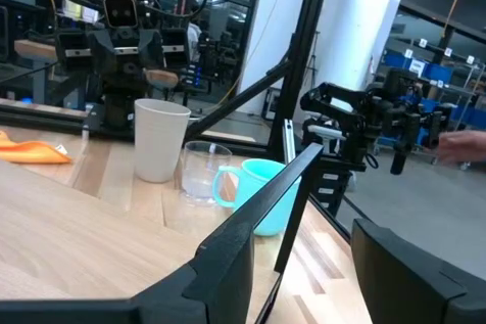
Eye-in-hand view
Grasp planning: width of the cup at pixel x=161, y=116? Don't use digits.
seven centimetres
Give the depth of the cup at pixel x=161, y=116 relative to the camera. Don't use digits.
fifty centimetres
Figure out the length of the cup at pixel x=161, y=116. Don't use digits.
fourteen centimetres
